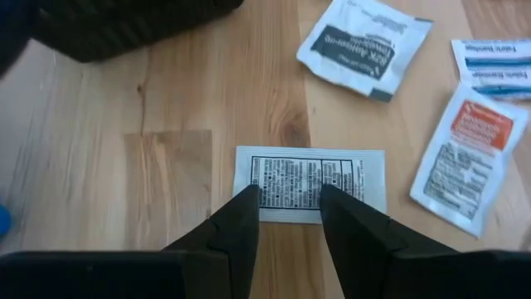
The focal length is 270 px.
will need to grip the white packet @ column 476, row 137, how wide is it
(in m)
0.033 metres.

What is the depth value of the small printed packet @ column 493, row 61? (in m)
0.128 metres.

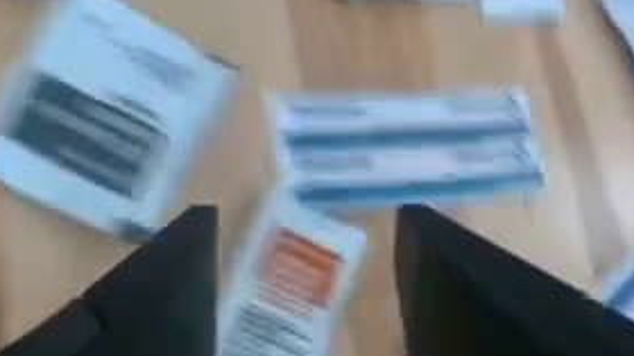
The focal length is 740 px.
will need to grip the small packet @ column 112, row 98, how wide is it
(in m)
0.050 metres.

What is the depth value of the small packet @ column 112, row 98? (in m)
0.189 metres.

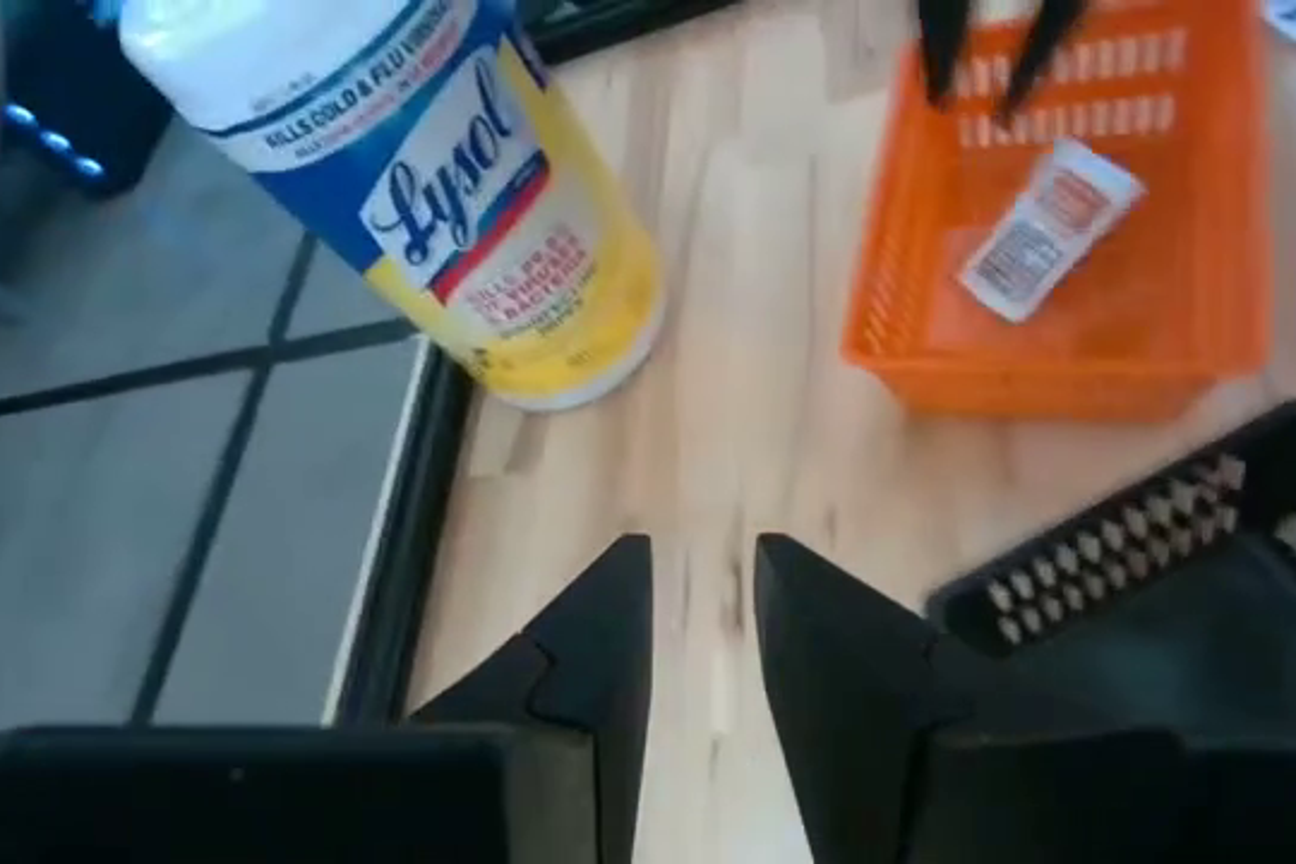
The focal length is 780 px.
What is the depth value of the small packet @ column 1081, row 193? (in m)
0.283 metres.

